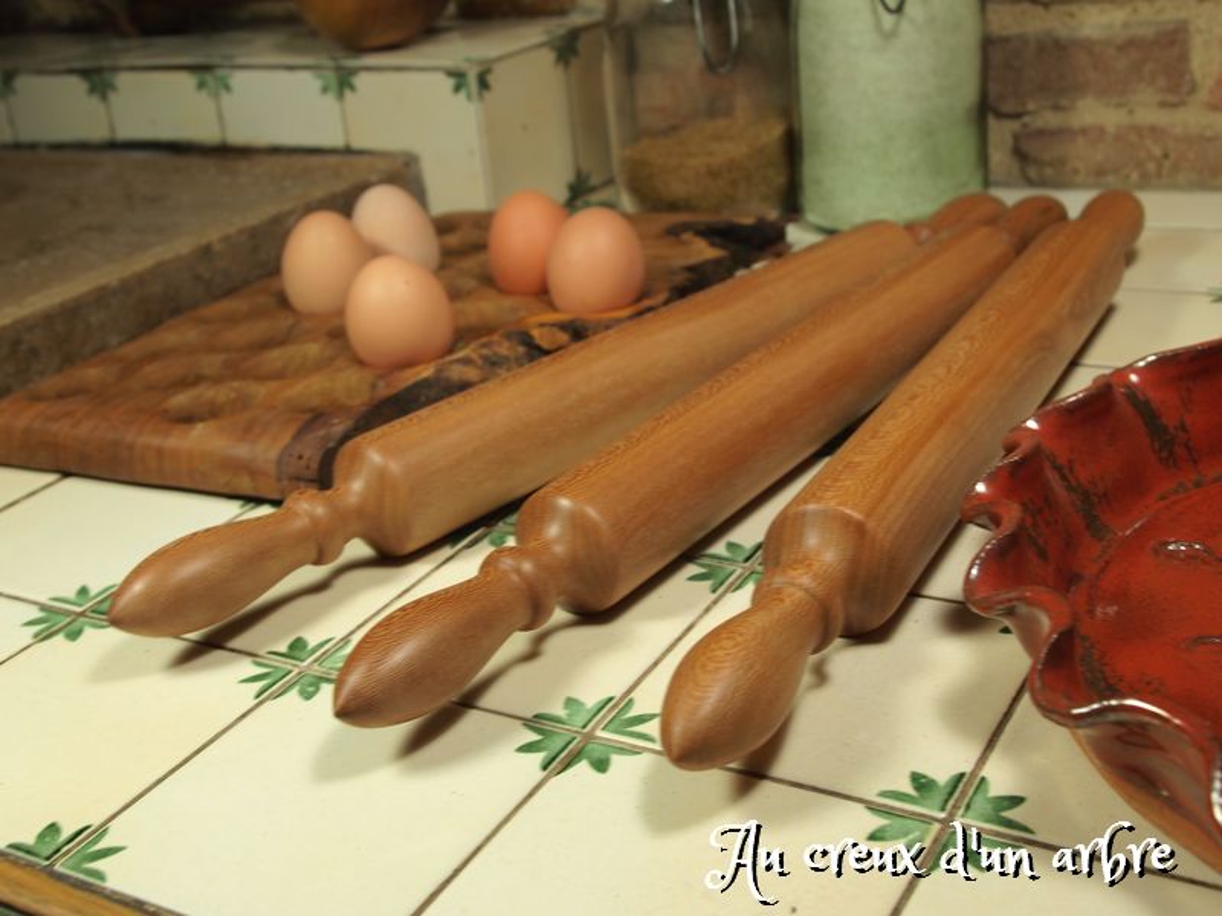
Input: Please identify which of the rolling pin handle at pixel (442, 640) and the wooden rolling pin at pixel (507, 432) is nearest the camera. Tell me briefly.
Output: The rolling pin handle is closest.
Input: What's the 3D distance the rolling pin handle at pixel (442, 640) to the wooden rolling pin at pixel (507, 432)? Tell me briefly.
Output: I get 15.2 centimetres.
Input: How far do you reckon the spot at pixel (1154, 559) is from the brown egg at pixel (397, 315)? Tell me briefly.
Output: It's about 37.1 centimetres.
